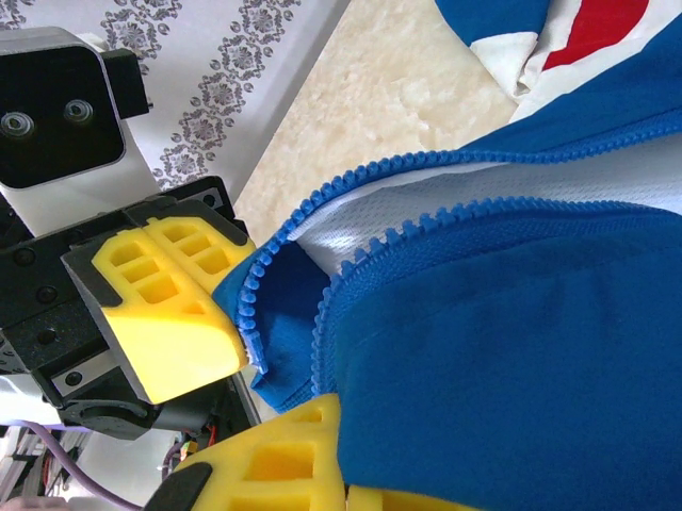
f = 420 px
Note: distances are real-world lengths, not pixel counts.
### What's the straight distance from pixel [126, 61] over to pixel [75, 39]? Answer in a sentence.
I get 1.6 cm.

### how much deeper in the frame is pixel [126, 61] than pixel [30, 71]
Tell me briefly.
2.0 cm behind.

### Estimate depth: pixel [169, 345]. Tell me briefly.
Looks like 11.6 cm.

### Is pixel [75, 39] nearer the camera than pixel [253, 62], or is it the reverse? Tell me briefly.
Looks like pixel [75, 39].

